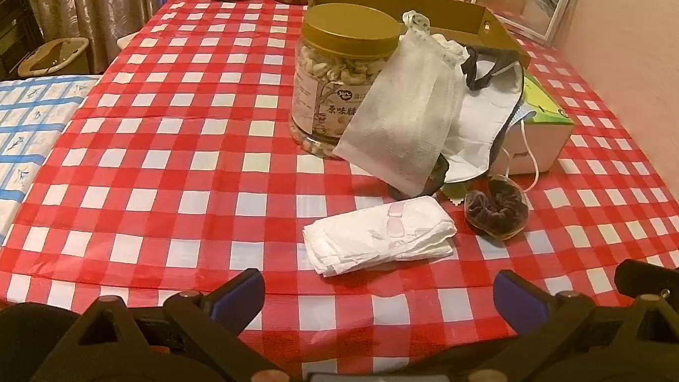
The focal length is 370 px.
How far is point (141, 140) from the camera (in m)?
0.34
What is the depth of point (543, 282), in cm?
30.9
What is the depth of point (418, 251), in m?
0.30
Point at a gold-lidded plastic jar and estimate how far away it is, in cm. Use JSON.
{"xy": [346, 44], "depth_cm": 29.8}
